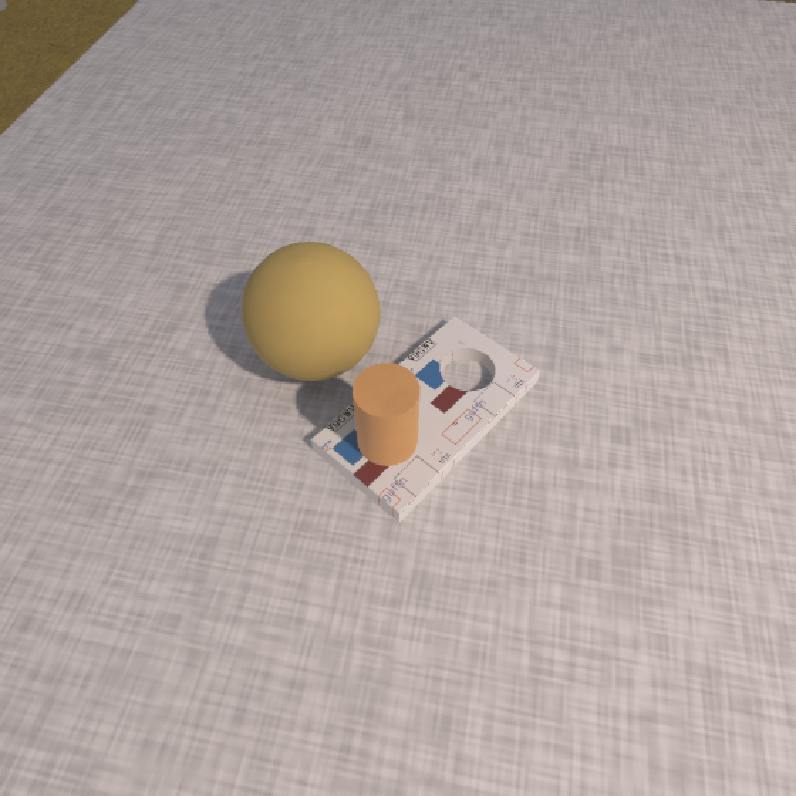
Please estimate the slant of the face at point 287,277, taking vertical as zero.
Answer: 70 deg.
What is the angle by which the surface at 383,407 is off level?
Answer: 0 deg.
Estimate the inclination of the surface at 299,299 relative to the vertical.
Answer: 55 deg.
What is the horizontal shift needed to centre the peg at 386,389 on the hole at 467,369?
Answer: 61 mm.
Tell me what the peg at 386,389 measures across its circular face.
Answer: 30 mm.
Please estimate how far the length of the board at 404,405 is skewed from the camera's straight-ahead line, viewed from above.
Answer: 43 deg.
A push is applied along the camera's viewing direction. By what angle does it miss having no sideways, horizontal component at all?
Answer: 36 deg.
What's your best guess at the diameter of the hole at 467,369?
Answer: 30 mm.
